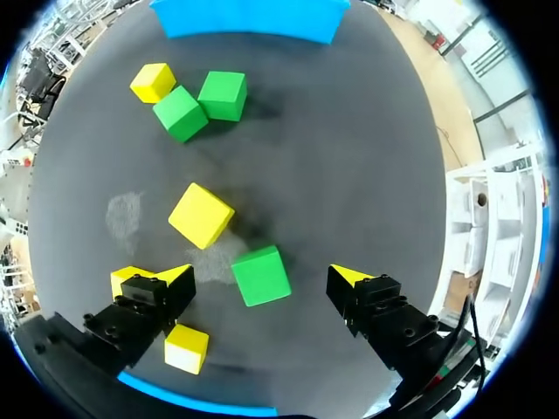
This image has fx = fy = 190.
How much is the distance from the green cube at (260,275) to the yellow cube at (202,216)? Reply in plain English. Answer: From the green cube at (260,275) to the yellow cube at (202,216) it is 4.7 centimeters.
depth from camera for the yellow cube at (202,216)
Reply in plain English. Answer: Along the camera's viewing axis, the yellow cube at (202,216) is 10.0 centimeters out.
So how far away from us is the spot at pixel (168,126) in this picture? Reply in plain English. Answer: The distance from the camera to the spot at pixel (168,126) is 10.8 centimeters.
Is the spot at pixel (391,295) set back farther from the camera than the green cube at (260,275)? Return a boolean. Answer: false
